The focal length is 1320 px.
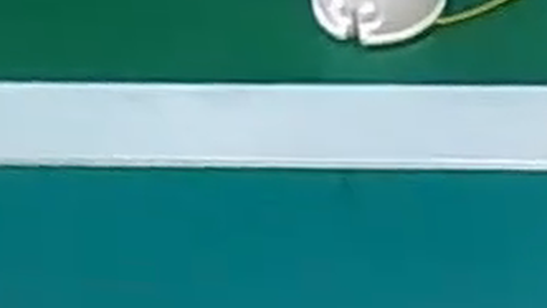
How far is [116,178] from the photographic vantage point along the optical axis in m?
0.48

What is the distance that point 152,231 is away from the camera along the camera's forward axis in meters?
0.47

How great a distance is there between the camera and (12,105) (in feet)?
2.10

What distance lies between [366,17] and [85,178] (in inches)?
4.94

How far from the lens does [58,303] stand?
460 millimetres

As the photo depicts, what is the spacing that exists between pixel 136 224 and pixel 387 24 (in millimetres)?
127

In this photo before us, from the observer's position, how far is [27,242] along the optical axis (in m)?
0.47

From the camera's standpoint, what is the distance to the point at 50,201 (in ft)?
1.55

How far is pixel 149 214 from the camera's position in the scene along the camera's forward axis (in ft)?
1.56

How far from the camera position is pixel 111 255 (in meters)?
0.47

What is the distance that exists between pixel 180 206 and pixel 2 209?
0.06 metres

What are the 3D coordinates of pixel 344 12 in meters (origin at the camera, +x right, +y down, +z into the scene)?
(0.028, -0.056, 0.520)

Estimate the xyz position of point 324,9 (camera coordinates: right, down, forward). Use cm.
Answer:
(2.0, -5.8, 52.7)

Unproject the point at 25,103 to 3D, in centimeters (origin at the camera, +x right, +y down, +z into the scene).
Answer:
(-12.0, -2.5, 65.2)

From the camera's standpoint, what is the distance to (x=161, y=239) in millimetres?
474
